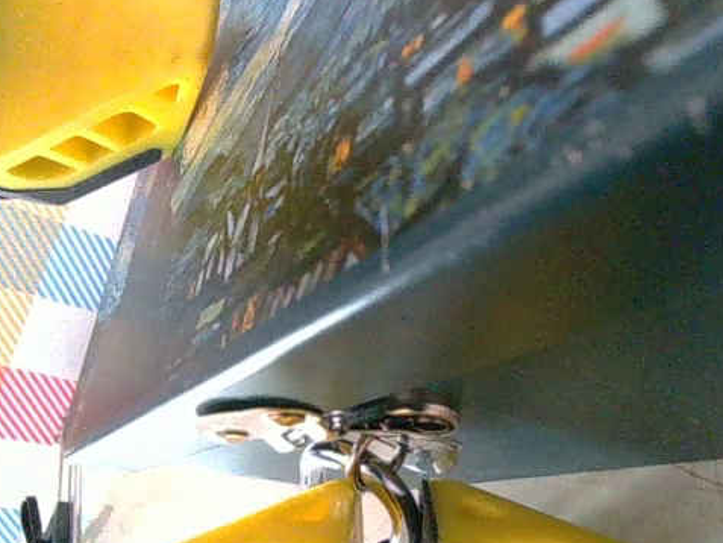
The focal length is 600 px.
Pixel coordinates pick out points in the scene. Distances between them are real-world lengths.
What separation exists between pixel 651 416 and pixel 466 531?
27 millimetres

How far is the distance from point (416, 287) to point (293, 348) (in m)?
0.019

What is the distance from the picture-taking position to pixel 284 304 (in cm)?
6.2

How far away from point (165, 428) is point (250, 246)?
0.040 metres

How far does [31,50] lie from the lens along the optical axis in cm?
12.1

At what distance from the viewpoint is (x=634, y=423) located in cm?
7.6

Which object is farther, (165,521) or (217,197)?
(165,521)

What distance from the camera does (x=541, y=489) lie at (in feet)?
0.367

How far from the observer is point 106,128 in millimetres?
122

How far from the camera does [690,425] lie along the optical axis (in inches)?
2.89

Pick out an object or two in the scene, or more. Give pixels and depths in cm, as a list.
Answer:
- dark-blue painted tin box [587, 147]: 3.5 cm
- small shiny metal latch [322, 420]: 8.5 cm
- tiny padlock [384, 478]: 9.2 cm

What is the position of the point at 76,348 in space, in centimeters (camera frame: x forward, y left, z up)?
(69.7, 33.0, -8.9)

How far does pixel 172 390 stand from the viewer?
0.275ft

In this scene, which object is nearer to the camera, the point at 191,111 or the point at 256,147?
the point at 256,147

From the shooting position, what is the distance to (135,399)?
0.098 meters

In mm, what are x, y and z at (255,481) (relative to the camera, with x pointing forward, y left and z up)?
(218, 39, -77)

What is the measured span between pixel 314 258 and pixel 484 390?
0.090 ft
